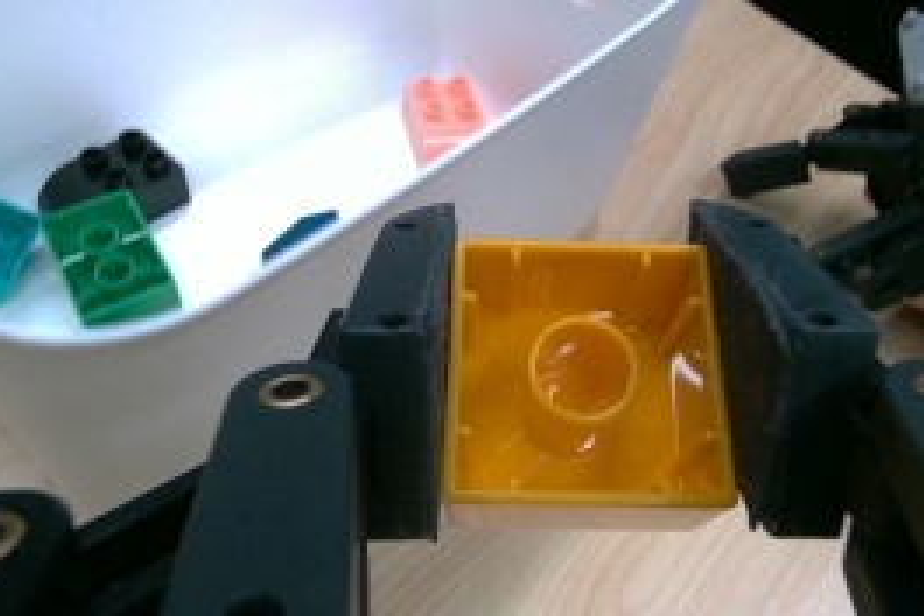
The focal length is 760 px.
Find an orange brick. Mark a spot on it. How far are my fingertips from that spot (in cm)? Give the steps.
Where the fingertips would meet: at (562, 275), depth ≈ 11.4 cm
Orange brick: at (442, 117), depth ≈ 35.0 cm
Ahead = object depth − fingertip depth = 35.0 − 11.4 = 23.6 cm
Right of the fingertips ≈ -3.5 cm
Down from the fingertips ≈ -5.7 cm
Distance = √(ahead² + right² + down²) = √(23.6² + (-3.5)² + (-5.7)²) = 24.5 cm
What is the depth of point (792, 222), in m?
0.390
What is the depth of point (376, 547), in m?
0.250
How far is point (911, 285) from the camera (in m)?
0.300
